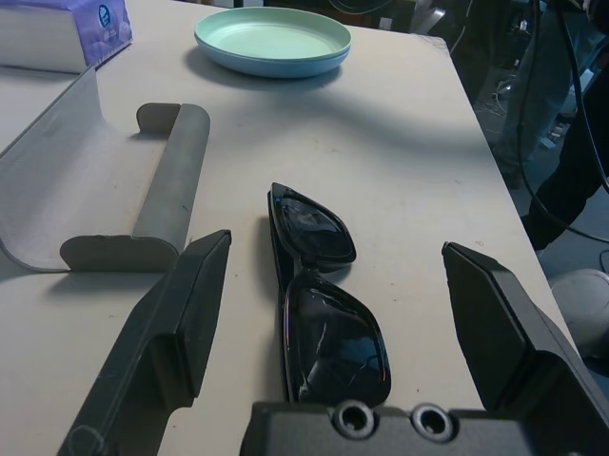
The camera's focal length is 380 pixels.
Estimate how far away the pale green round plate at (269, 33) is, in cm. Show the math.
Physical size ≈ 20.4 cm
Opposite edges: (196, 28), (350, 39)
Size in pixels = √((350 − 196)² + (39 − 28)²) = 154 px
Depth = focal length × physical size / size in pixels = 380 × 20.4 / 154 = 50.3 cm
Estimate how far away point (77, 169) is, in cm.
28.7
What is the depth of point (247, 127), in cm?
36.5
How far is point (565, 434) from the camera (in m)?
0.074
